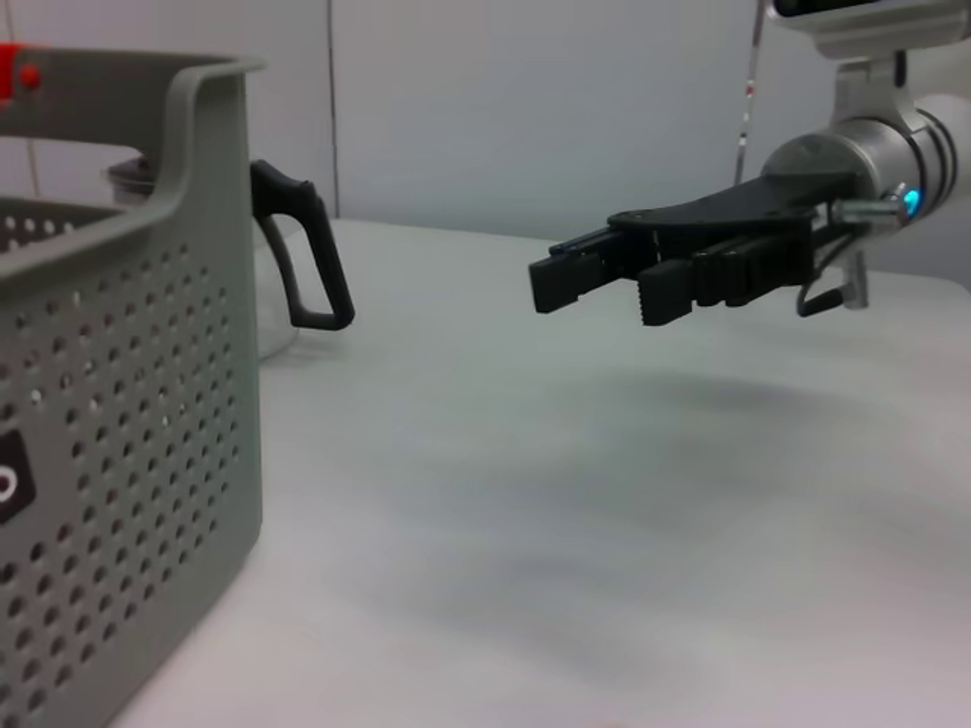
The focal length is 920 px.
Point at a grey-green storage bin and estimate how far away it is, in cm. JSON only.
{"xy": [129, 416], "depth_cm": 27.3}
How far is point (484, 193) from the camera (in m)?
0.916
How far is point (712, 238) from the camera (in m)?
0.346
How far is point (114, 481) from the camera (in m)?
0.270
